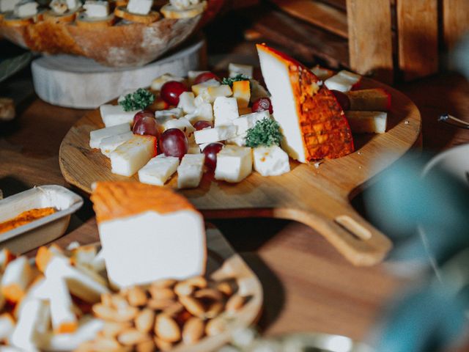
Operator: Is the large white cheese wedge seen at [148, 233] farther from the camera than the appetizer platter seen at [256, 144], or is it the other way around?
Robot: the appetizer platter
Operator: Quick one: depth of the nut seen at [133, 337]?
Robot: around 679 millimeters
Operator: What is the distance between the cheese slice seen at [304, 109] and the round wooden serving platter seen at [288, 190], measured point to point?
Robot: around 72 millimeters
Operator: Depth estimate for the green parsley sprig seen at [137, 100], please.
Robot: around 968 millimeters
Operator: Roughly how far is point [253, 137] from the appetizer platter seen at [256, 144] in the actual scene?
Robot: around 7 millimeters
